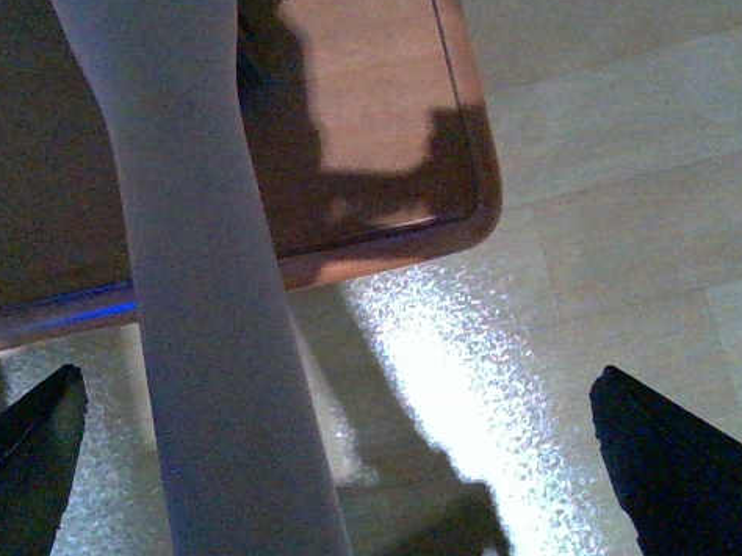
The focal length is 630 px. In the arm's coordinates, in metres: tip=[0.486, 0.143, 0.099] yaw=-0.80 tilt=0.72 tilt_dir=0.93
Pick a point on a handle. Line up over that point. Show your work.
Handle: at (207, 274)
Where the gripper would land: (363, 373)
Gap right in the image ≈ -0.022 m
Gap up in the image ≈ 0.019 m
Image right, in the arm's axes = (cos(yaw), sin(yaw)) = (cos(-0.80), sin(-0.80)) = (0.697, -0.717)
Image up, in the arm's axes = (-sin(yaw), cos(yaw)) = (0.717, 0.697)
Move = gap right * image right + gap up * image up = -0.022 * (0.697, -0.717) + 0.019 * (0.717, 0.697) = (-0.002, 0.029) m
Goal = tip + move = (0.486, 0.143) + (-0.002, 0.029) = (0.484, 0.172) m
Length of the move = sqrt((-0.002)^2 + 0.029^2) = 0.029 m
Lined up before the move (within 0.02 m)? 0.029 >= 0.02, so no
